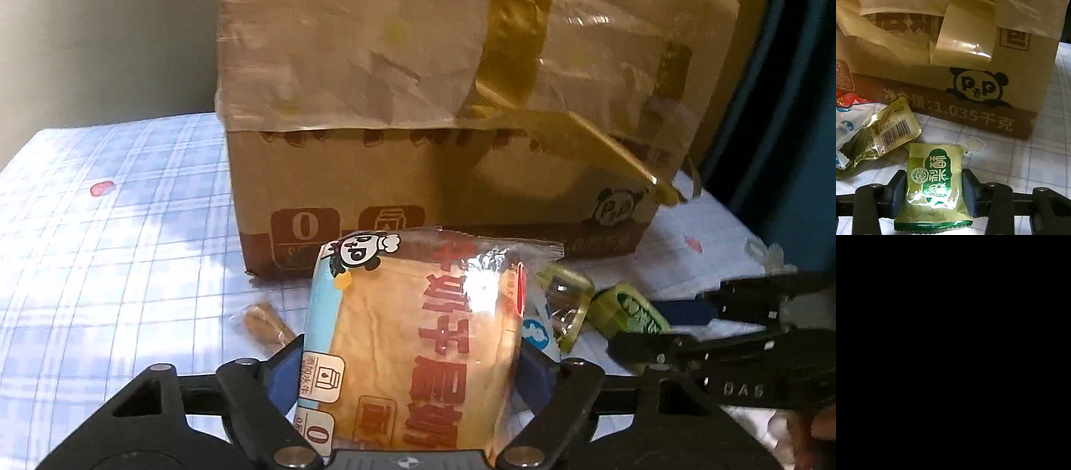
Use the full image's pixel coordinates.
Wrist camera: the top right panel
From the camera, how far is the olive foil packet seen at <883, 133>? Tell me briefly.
The olive foil packet seen at <883, 133> sits about 189 mm away.
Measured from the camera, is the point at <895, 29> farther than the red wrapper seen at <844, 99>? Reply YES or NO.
NO
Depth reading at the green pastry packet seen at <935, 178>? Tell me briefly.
The depth is 130 mm.
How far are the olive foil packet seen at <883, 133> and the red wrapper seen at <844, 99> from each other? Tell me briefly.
About 76 mm.
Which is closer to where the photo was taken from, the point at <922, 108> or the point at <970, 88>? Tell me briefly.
The point at <970, 88> is nearer.
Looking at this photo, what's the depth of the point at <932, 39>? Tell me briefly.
156 mm from the camera.
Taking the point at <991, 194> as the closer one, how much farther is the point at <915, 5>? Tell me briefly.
Around 47 mm deeper.
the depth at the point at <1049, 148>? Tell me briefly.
Depth: 185 mm.
